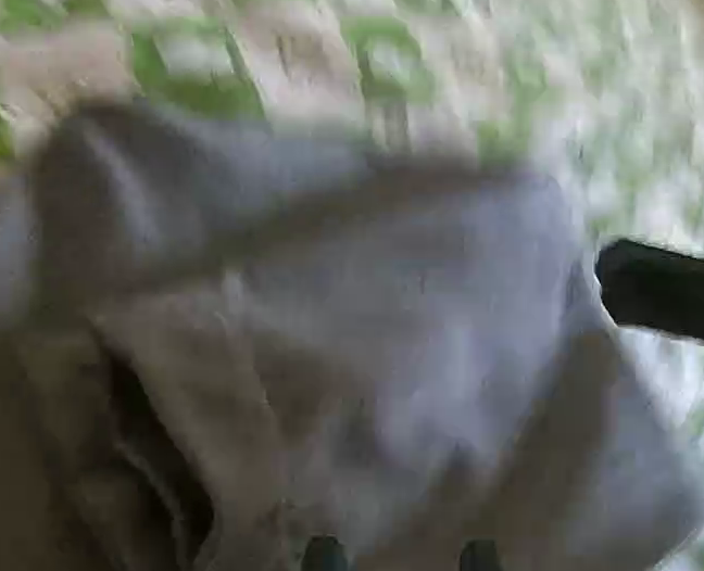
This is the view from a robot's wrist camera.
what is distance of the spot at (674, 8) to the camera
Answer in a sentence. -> I'd estimate 49.3 cm.
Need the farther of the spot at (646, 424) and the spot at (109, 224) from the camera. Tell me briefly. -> Probably the spot at (646, 424).
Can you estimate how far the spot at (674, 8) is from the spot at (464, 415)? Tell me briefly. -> Around 48.6 cm.
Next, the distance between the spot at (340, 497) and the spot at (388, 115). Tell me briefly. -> About 14.9 cm.
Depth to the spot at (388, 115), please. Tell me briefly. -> 24.6 cm or so.
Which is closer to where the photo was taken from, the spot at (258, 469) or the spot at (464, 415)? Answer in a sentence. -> The spot at (258, 469) is closer to the camera.
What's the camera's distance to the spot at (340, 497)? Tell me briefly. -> 15.3 cm, roughly.
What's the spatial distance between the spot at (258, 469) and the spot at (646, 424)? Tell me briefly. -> About 14.0 cm apart.
